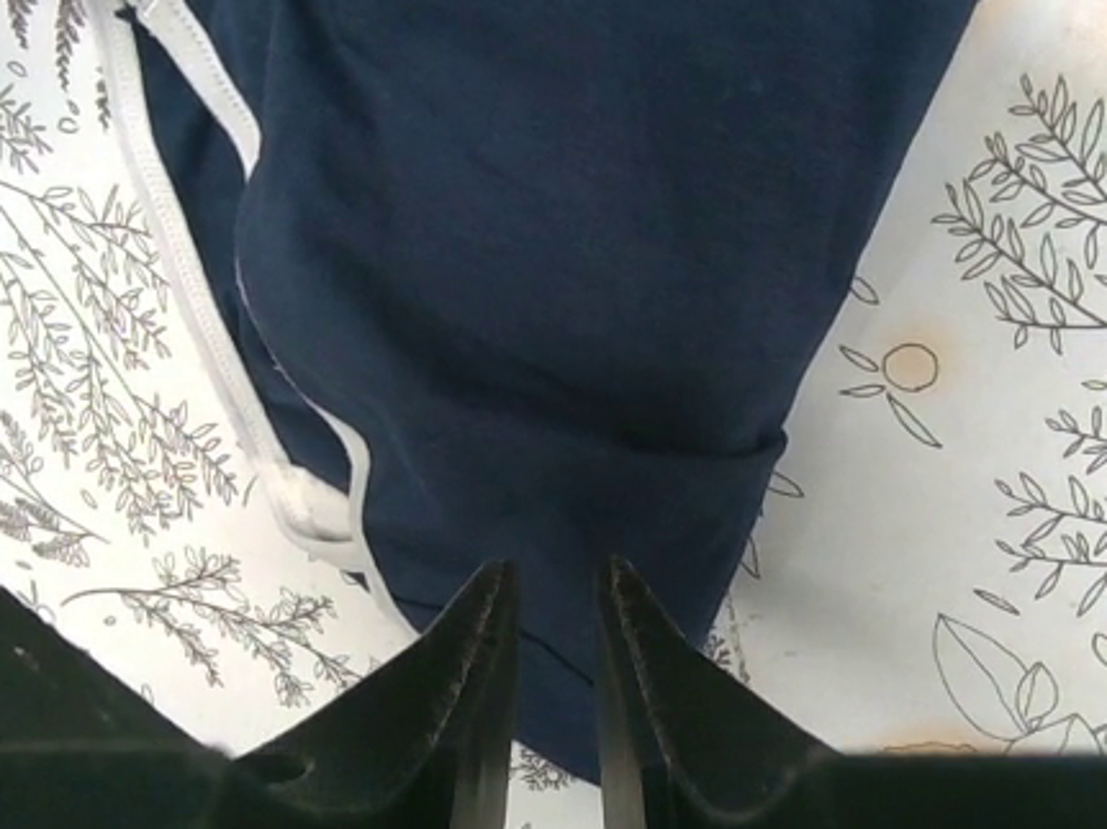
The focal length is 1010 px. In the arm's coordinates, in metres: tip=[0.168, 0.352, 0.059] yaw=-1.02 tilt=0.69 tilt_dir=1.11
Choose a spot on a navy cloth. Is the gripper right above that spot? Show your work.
Navy cloth: pixel (589, 85)
Spot straight below the gripper: (626, 516)
Error right in the picture ≈ -0.007 m
Error up in the picture ≈ 0.071 m
Picture right, in the arm's axes = (cos(yaw), sin(yaw)) = (cos(-1.02), sin(-1.02)) = (0.523, -0.852)
Picture up, in the arm's axes = (-sin(yaw), cos(yaw)) = (0.852, 0.523)
Move = error right × picture right + error up × picture up = -0.007 × (0.523, -0.852) + 0.071 × (0.852, 0.523) = (0.057, 0.043) m
Target = tip + move = (0.168, 0.352) + (0.057, 0.043) = (0.225, 0.395) m
Length of the move = √(0.057² + 0.043²) = 0.071 m
Lined up (within 0.02 m)? 0.071 ≥ 0.02, so no
